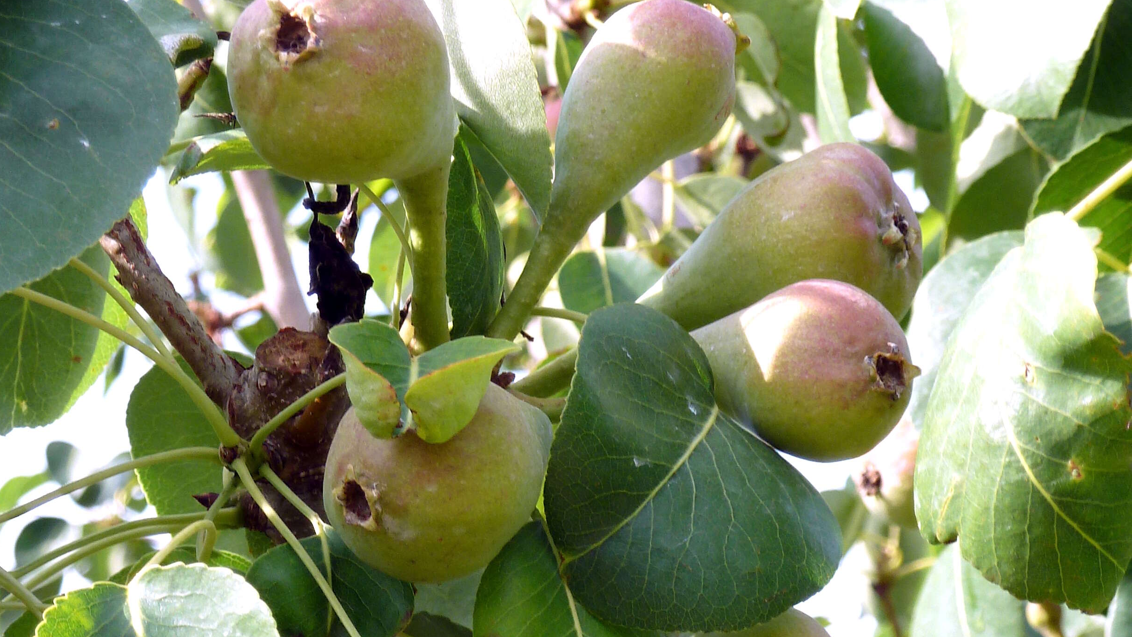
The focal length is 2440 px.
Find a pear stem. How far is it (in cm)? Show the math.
Position in the image: (428, 254)
Edges: (426, 172), (428, 349)
Size in pixels = sqrt((428 - 426)^2 + (349 - 172)^2) = 177 px
Real size ≈ 2.5 cm
Distance = focal length * real size / size in pixels = 2440 * 2.5 / 177 = 34.5 cm
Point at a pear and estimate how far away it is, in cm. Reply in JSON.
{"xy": [354, 98], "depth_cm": 31.0}
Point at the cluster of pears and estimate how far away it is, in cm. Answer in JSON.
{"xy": [727, 291], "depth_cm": 34.9}
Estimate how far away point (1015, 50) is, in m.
0.413
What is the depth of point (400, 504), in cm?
31.2
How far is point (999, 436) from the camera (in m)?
0.360
